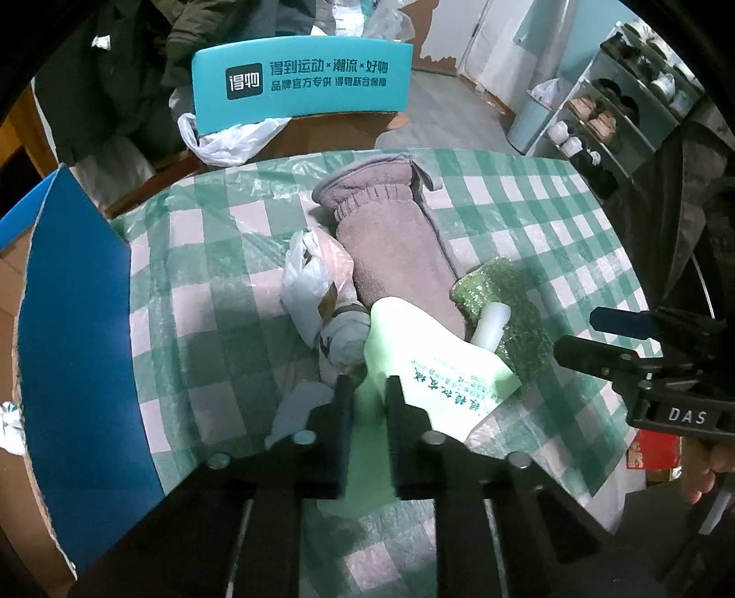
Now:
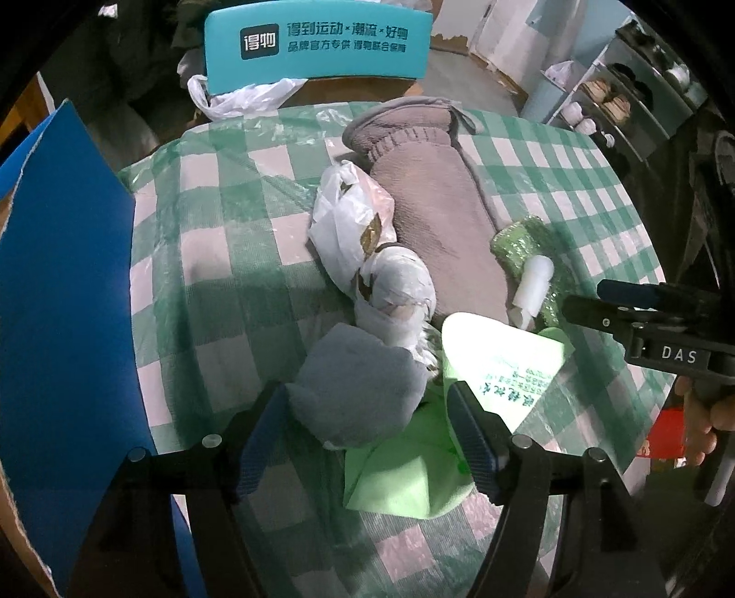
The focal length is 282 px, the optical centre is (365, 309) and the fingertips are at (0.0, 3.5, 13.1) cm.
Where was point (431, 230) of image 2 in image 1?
[386, 291]
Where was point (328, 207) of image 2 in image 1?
[294, 275]
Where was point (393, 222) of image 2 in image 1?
[354, 282]
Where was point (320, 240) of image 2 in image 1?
[288, 304]
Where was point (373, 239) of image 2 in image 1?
[329, 307]
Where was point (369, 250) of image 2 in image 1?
[326, 317]
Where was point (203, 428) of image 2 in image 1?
[196, 457]
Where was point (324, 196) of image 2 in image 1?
[291, 263]
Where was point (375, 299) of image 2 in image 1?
[332, 358]
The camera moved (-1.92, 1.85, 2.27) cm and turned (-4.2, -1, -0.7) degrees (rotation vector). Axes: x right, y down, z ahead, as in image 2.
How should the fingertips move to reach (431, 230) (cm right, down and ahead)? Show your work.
In image 1: (386, 291)
Lens distortion: small
Corrected for the turn = (386, 291) rotated by (4.2, 1, 0.7) degrees = (391, 270)
Parallax in x = 391 - 431 = -40 px
Pixels from centre = 391 - 365 = 26 px
Depth = (focal length · move right - pixels from centre · move ahead) / parallax = (282 · (-1.92) - 26 · 2.27) / (-40) = (-541.44 - 59.02) / (-40) = -600.46 / (-40) = 15.0 cm
Right of the camera ≈ 3.6 cm
Down from the camera ≈ -4.4 cm
Offset = (right, down, depth) - fingertips = (3.6, -4.4, 15.0) - (0.0, 3.5, 13.1) = (3.6, -7.9, 1.9) cm
Between the fingers? no
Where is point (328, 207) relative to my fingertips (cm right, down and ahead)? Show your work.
In image 1: (294, 275)
Lens distortion: too large to triangulate
Depth ≈ 12.1 cm
Right of the camera ≈ -1.7 cm
Down from the camera ≈ -4.6 cm
Offset = (right, down, depth) - fingertips = (-1.7, -4.6, 12.1) - (0.0, 3.5, 13.1) = (-1.7, -8.1, -1.0) cm
Between the fingers? no
